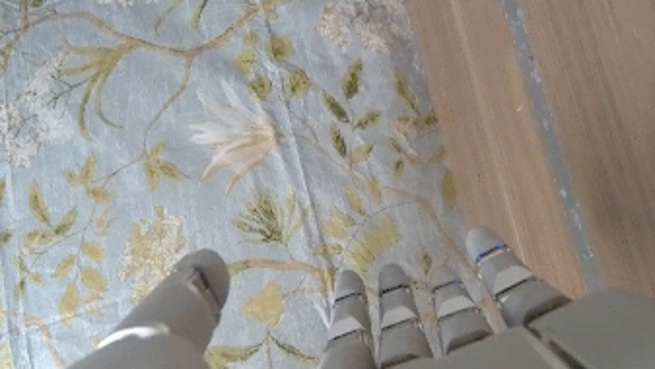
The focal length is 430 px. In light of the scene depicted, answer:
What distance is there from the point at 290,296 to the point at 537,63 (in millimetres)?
301

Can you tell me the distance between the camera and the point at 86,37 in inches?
22.69

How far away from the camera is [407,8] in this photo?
1.808 feet

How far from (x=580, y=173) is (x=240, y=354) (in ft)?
1.124

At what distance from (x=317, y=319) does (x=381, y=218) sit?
12.2 centimetres

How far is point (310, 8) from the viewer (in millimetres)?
553

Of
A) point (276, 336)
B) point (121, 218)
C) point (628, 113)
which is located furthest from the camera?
point (121, 218)

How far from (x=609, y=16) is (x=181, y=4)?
0.511 meters

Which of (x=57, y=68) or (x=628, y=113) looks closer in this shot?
(x=628, y=113)

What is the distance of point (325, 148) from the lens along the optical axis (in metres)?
0.494

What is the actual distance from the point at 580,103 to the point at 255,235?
0.332 metres

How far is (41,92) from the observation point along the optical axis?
21.86 inches

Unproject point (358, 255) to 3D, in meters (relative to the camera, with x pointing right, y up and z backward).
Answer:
(0.034, -0.072, -0.455)

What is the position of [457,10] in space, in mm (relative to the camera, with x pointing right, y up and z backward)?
(104, 123, -362)

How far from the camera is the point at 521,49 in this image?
0.259 meters

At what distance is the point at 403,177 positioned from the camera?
48.6cm

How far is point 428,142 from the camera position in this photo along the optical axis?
0.503 metres

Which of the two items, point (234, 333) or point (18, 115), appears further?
point (18, 115)

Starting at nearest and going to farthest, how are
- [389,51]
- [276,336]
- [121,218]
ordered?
[276,336] < [121,218] < [389,51]

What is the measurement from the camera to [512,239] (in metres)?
0.339

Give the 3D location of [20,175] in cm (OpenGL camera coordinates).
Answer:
(-35.4, 0.5, -52.0)

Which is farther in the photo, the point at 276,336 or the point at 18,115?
the point at 18,115

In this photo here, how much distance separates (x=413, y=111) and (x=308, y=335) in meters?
0.262
